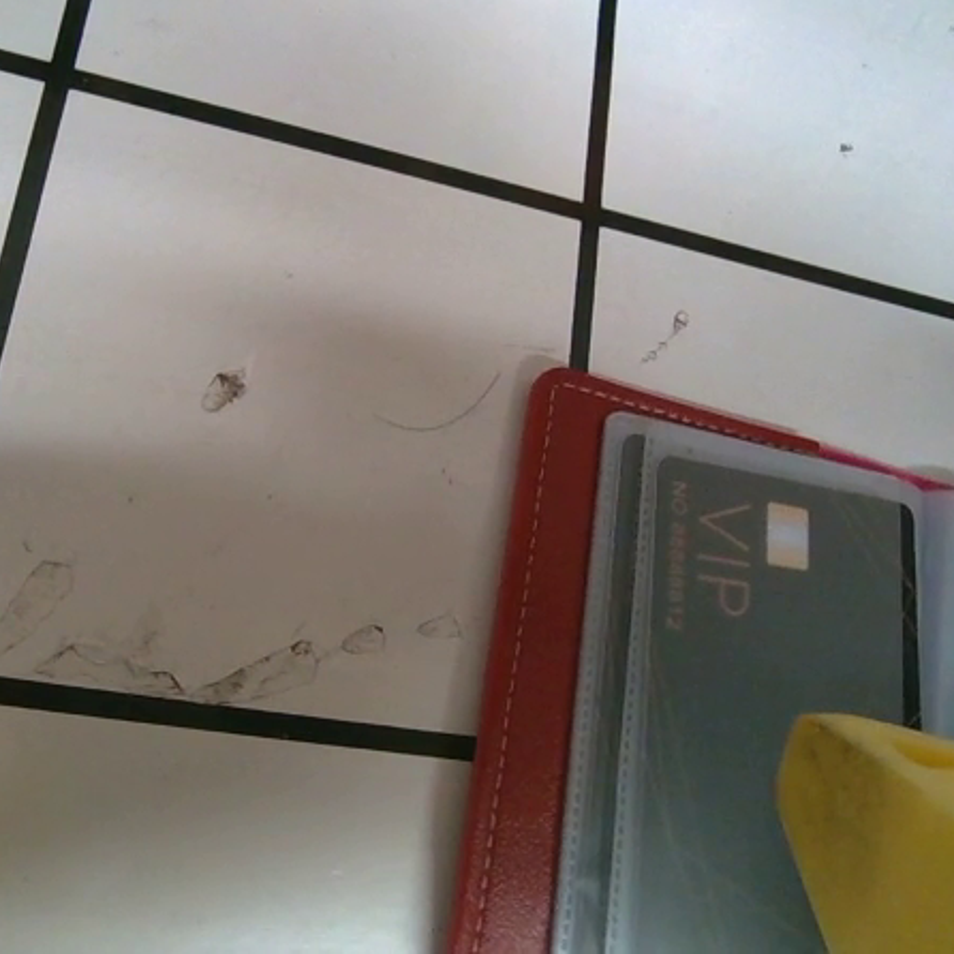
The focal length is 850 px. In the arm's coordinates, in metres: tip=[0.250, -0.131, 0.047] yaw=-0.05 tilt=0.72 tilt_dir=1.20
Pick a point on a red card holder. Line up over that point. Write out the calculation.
Red card holder: at (508, 869)
Where the gripper would land: (295, 717)
Offset right in the picture ≈ 0.033 m
Offset up in the picture ≈ -0.023 m
Picture right, in the arm's axes = (cos(yaw), sin(yaw)) = (cos(-0.05), sin(-0.05)) = (0.999, -0.050)
Picture up, in the arm's axes = (-sin(yaw), cos(yaw)) = (0.050, 0.999)
Move = offset right × picture right + offset up × picture up = 0.033 × (0.999, -0.050) + (-0.023) × (0.050, 0.999) = (0.032, -0.025) m
Goal = tip + move = (0.250, -0.131) + (0.032, -0.025) = (0.282, -0.156) m
Distance to move = √(0.032² + (-0.025)²) = 0.041 m
Lined up before moving (within 0.02 m)? 0.041 ≥ 0.02, so no
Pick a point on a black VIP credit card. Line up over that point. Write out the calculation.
Black VIP credit card: at (781, 595)
Where the gripper would land: (295, 717)
Offset right in the picture ≈ 0.083 m
Offset up in the picture ≈ 0.019 m
Picture right, in the arm's axes = (cos(yaw), sin(yaw)) = (cos(-0.05), sin(-0.05)) = (0.999, -0.050)
Picture up, in the arm's axes = (-sin(yaw), cos(yaw)) = (0.050, 0.999)
Move = offset right × picture right + offset up × picture up = 0.083 × (0.999, -0.050) + 0.019 × (0.050, 0.999) = (0.084, 0.015) m
Goal = tip + move = (0.250, -0.131) + (0.084, 0.015) = (0.334, -0.116) m
Distance to move = √(0.084² + 0.015²) = 0.085 m
Lined up before moving (within 0.02 m)? 0.085 ≥ 0.02, so no
